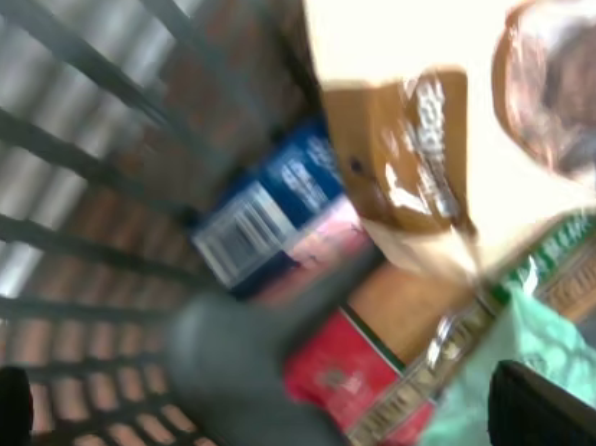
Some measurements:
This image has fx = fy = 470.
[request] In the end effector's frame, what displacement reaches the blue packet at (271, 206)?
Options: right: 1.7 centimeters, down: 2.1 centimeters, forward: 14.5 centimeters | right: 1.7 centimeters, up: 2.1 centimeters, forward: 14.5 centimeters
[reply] right: 1.7 centimeters, down: 2.1 centimeters, forward: 14.5 centimeters
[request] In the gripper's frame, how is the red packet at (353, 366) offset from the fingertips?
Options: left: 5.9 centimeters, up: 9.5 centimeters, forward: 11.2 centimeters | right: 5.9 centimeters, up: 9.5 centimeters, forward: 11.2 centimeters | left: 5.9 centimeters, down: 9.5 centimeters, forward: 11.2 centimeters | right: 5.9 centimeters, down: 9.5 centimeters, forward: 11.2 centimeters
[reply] right: 5.9 centimeters, down: 9.5 centimeters, forward: 11.2 centimeters
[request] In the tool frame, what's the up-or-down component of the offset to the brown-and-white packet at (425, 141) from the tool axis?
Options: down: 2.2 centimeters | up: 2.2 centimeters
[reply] up: 2.2 centimeters
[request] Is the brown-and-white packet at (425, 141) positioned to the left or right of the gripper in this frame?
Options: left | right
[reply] right
